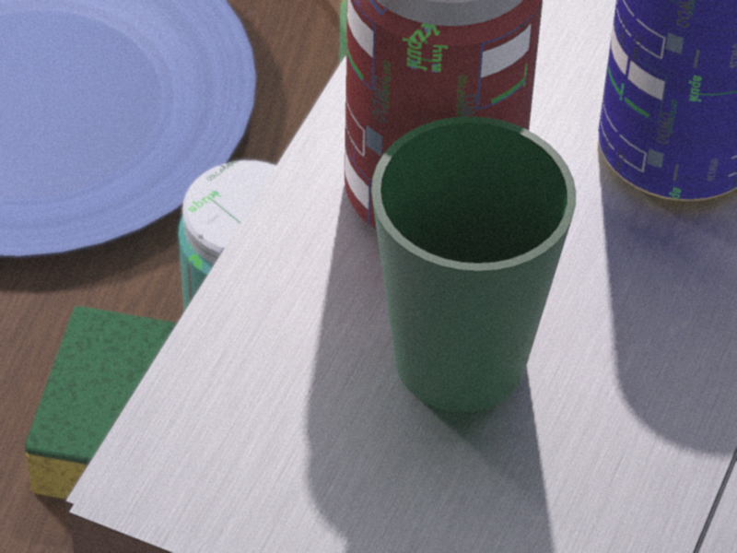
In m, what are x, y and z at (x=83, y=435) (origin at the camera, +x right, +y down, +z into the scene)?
(-0.141, 0.079, 1.164)

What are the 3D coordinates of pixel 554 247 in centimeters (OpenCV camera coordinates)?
(6.2, -1.0, 79.0)

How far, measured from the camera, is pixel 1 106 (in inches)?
53.33

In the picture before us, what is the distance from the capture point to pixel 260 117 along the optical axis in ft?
4.457

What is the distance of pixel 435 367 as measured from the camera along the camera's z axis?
32.97 inches

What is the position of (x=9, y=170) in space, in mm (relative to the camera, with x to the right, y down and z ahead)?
(-202, -59, 1323)

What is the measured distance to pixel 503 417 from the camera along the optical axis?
859mm

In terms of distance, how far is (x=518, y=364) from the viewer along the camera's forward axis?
847mm

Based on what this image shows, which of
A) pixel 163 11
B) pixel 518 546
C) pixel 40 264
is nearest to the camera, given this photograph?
pixel 518 546

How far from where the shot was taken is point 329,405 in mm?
860

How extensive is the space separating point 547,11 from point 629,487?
0.243m

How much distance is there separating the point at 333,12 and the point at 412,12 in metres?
0.607

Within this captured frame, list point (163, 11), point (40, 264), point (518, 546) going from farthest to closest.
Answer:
point (163, 11) → point (40, 264) → point (518, 546)

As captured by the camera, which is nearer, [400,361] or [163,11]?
[400,361]

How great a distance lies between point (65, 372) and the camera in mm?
1188

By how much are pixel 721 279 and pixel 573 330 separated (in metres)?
0.064

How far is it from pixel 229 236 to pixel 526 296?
0.382m

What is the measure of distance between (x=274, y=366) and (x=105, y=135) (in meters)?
0.498

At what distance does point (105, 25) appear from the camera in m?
1.398

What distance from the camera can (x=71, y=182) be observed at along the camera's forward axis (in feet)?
4.327

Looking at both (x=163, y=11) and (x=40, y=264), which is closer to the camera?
(x=40, y=264)

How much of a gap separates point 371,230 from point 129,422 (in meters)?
0.128
